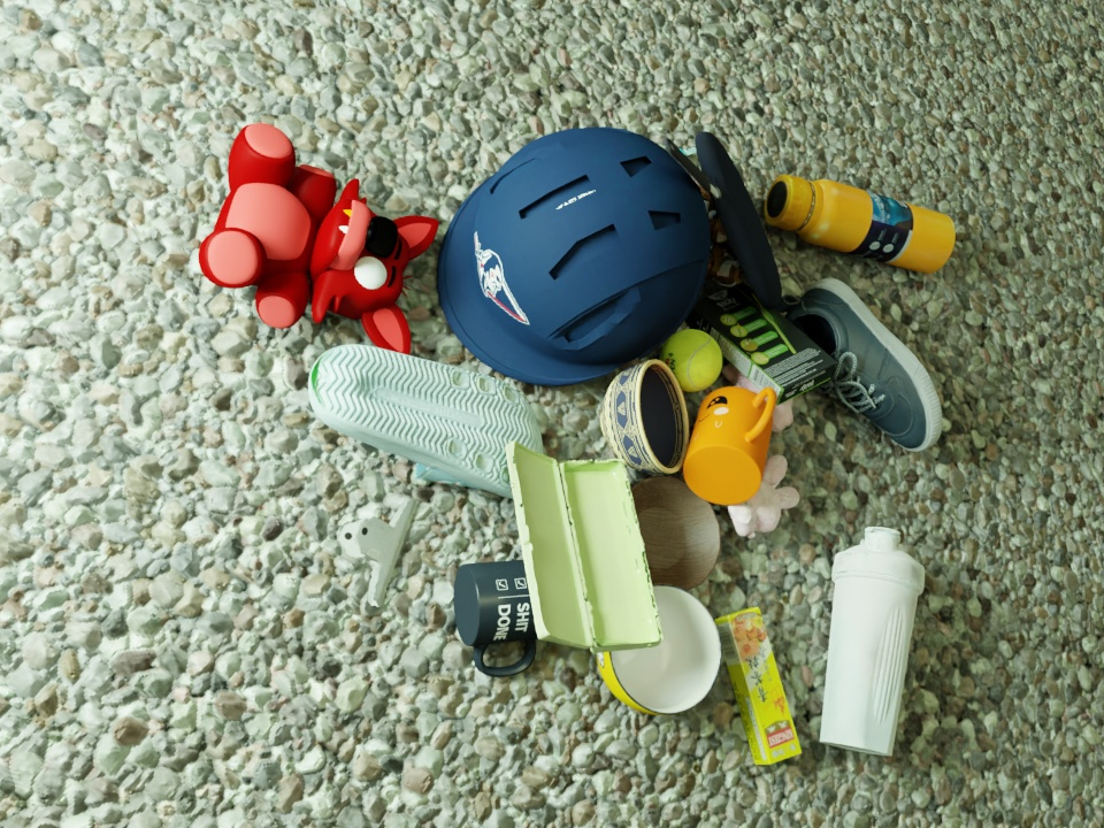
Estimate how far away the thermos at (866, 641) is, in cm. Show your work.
Opposite edges: (887, 527), (845, 749)
True size parallel to the image plane: about 23.2 cm
Apparent size = sqrt((887 - 845)^2 + (749 - 527)^2) = 226 px
Focal length: about 1060 px
Depth = focal length * true size / apparent size = 1060 * 23.2 / 226 = 108.8 cm
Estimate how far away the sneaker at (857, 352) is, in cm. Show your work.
Opposite edges: (800, 297), (937, 440)
True size parallel to the image plane: about 22.1 cm
Apparent size = sqrt((937 - 800)^2 + (440 - 297)^2) = 198 px
Depth = focal length * true size / apparent size = 1060 * 22.1 / 198 = 118.3 cm
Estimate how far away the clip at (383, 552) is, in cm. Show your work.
Opposite edges: (409, 497), (368, 605)
True size parallel to the image plane: about 10.1 cm
Apparent size = sqrt((409 - 368)^2 + (605 - 497)^2) = 116 px
Depth = focal length * true size / apparent size = 1060 * 10.1 / 116 = 92.3 cm
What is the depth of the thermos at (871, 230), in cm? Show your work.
Opposite edges: (765, 196), (953, 249)
True size parallel to the image plane: about 23.2 cm
Apparent size = sqrt((953 - 765)^2 + (249 - 196)^2) = 195 px
Depth = focal length * true size / apparent size = 1060 * 23.2 / 195 = 126.1 cm
